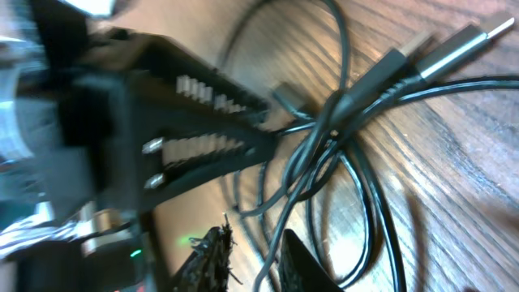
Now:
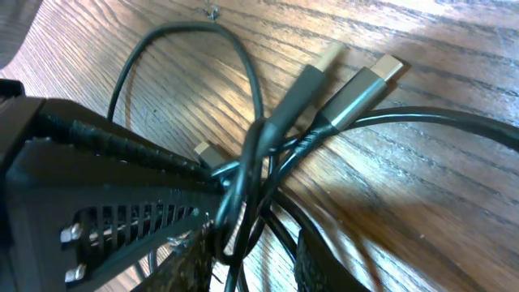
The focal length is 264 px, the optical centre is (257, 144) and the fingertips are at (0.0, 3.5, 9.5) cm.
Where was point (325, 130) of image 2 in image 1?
[414, 81]
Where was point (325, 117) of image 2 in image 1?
[416, 68]
